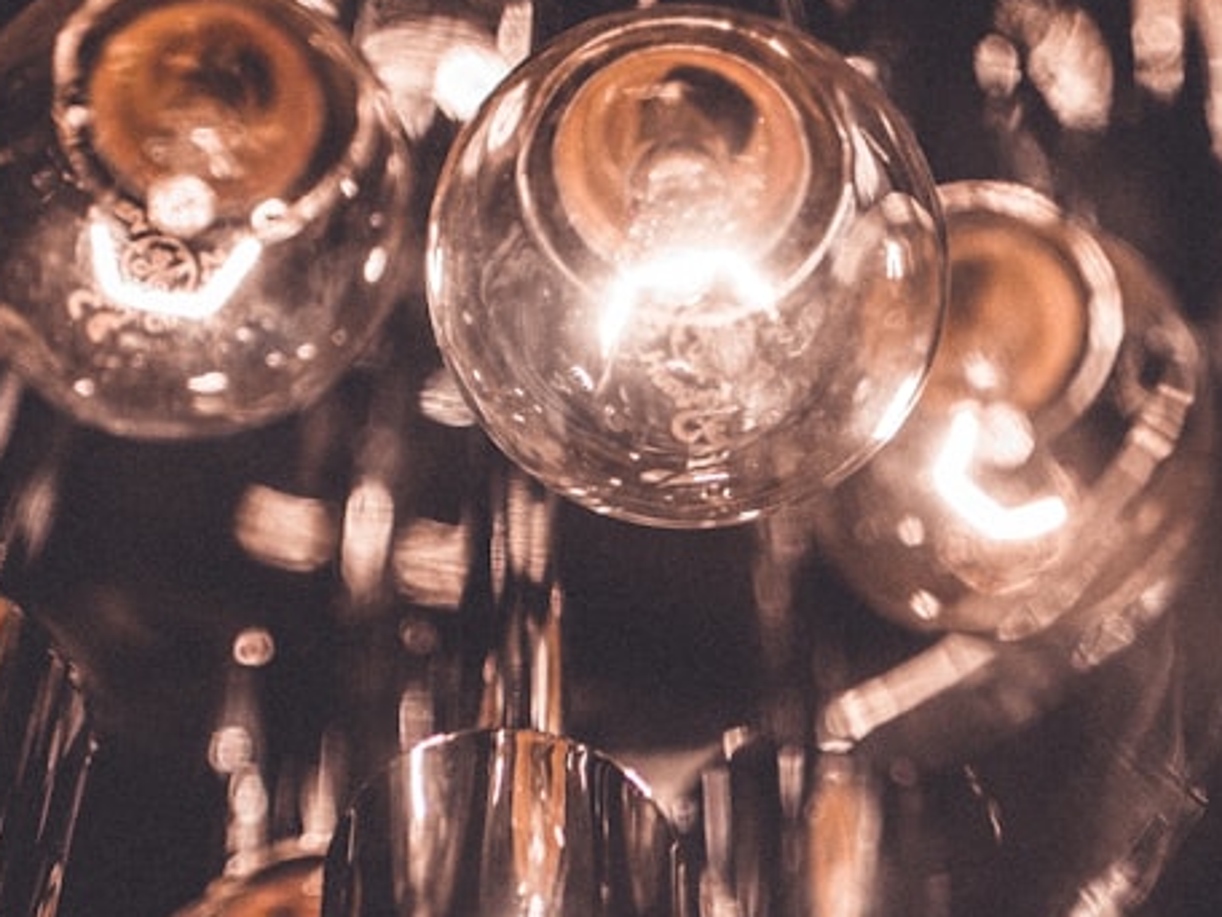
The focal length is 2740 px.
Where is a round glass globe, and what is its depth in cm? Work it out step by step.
Location: (687, 266)
Opposite edges: (548, 46), (826, 486)
Size in pixels = √((826 - 548)² + (486 - 46)²) = 520 px
Physical size ≈ 8.8 cm
Depth = focal length · physical size / size in pixels = 2740 · 8.8 / 520 = 46.4 cm
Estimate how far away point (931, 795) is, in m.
0.623
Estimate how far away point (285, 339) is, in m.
0.533
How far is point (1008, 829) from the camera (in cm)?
62.5
